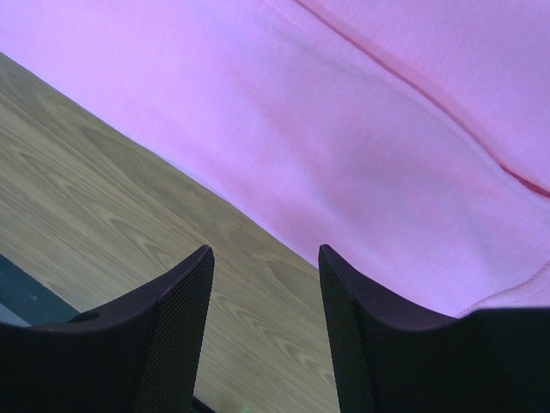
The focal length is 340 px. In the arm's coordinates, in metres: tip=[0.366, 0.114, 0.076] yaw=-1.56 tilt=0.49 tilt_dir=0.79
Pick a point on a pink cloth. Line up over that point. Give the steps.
Pink cloth: at (375, 129)
Where the gripper would land: (299, 198)
Gap right in the image ≈ 0.036 m
Gap up in the image ≈ 0.044 m
Image right, in the arm's axes = (cos(yaw), sin(yaw)) = (cos(-1.56), sin(-1.56)) = (0.011, -1.000)
Image up, in the arm's axes = (-sin(yaw), cos(yaw)) = (1.000, 0.011)
Move = gap right × image right + gap up × image up = 0.036 × (0.011, -1.000) + 0.044 × (1.000, 0.011) = (0.044, -0.036) m
New position = tip + move = (0.366, 0.114) + (0.044, -0.036) = (0.410, 0.078) m
Distance to move = √(0.044² + (-0.036)²) = 0.057 m
Lined up before the move (within 0.02 m)? 0.057 ≥ 0.02, so no
